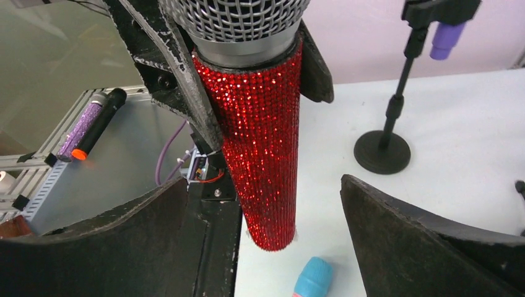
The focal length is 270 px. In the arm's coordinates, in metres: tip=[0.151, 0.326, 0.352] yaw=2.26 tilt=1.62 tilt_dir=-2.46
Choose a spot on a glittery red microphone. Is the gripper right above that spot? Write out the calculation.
Glittery red microphone: at (241, 30)
Spot straight below the gripper: (276, 237)
Offset right in the picture ≈ 0.007 m, after correcting for the viewing angle (in raw pixels, the point is left of the landing spot)
Offset up in the picture ≈ -0.017 m, after correcting for the viewing angle (in raw pixels, the point is above the landing spot)
Picture right, in the arm's axes = (cos(yaw), sin(yaw)) = (cos(2.26), sin(2.26)) = (-0.636, 0.772)
Picture up, in the arm's axes = (-sin(yaw), cos(yaw)) = (-0.772, -0.636)
Move = offset right × picture right + offset up × picture up = 0.007 × (-0.636, 0.772) + (-0.017) × (-0.772, -0.636) = (0.009, 0.016) m
New position = tip + move = (0.151, 0.326) + (0.009, 0.016) = (0.160, 0.342) m
Length of the move = √(0.009² + 0.016²) = 0.018 m
Lined up (within 0.02 m)? 0.018 < 0.02, so yes
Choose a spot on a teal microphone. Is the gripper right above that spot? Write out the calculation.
Teal microphone: at (312, 284)
Spot straight below the gripper: (276, 237)
Offset right in the picture ≈ 0.032 m
Offset up in the picture ≈ 0.024 m, after correcting for the viewing angle (in raw pixels, the point is below the landing spot)
Picture right, in the arm's axes = (cos(yaw), sin(yaw)) = (cos(2.26), sin(2.26)) = (-0.636, 0.772)
Picture up, in the arm's axes = (-sin(yaw), cos(yaw)) = (-0.772, -0.636)
Move = offset right × picture right + offset up × picture up = 0.032 × (-0.636, 0.772) + 0.024 × (-0.772, -0.636) = (-0.039, 0.009) m
New position = tip + move = (0.151, 0.326) + (-0.039, 0.009) = (0.112, 0.335) m
Length of the move = √((-0.039)² + 0.009²) = 0.040 m
Lined up (within 0.02 m)? 0.040 ≥ 0.02, so no
